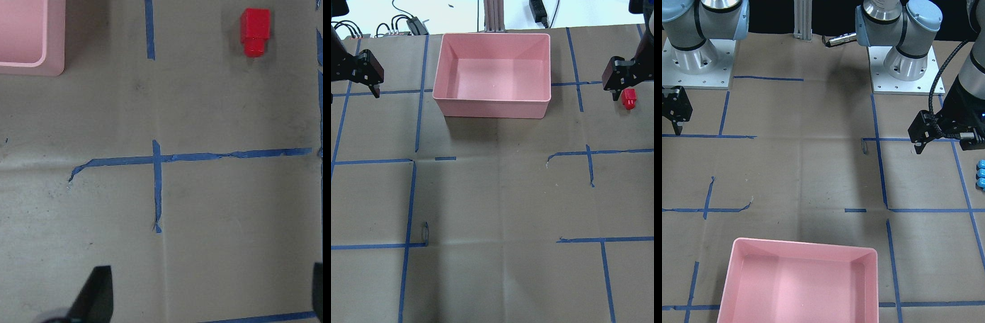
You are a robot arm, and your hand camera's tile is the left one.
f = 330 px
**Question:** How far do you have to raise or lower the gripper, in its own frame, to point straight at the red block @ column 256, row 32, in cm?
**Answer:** Up by 18.2 cm.

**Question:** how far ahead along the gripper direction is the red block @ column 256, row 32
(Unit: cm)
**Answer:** 28.4 cm.

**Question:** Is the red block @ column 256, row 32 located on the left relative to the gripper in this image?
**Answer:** Nope.

